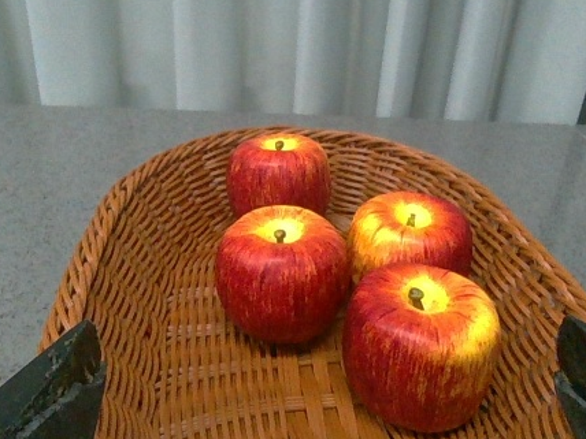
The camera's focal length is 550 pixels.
Work out how far the spot at (400, 406) is from the camera's viewpoint. I need it in centimetres. 23.1 centimetres.
Along the viewing direction, how far away is the spot at (41, 111), in centimetres? 63.7 centimetres.
Of the spot at (312, 181) and the spot at (527, 55), which has the smaller depth? The spot at (312, 181).
From this vantage point, how far off is the spot at (489, 223), in centimetres? 32.3 centimetres.
Which object has the greater depth, the spot at (562, 389) or the spot at (244, 22)? The spot at (244, 22).
